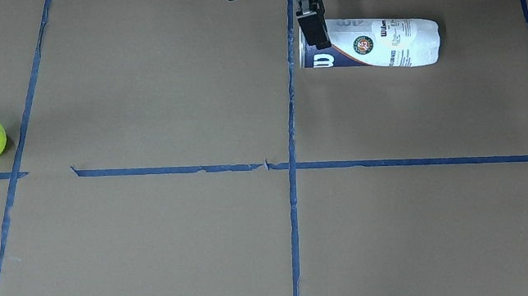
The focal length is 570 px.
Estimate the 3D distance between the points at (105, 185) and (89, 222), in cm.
5.6
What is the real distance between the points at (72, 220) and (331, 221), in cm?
36.1
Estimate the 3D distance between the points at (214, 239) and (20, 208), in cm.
27.6
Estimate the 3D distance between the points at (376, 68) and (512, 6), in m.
0.27
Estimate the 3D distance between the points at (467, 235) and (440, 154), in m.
0.12
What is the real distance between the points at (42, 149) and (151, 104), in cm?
16.5
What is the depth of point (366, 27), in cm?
85.9
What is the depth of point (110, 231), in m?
0.78
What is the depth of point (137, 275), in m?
0.76
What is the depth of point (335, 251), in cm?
78.3
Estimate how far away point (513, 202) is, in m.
0.82
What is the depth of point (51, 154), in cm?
82.0
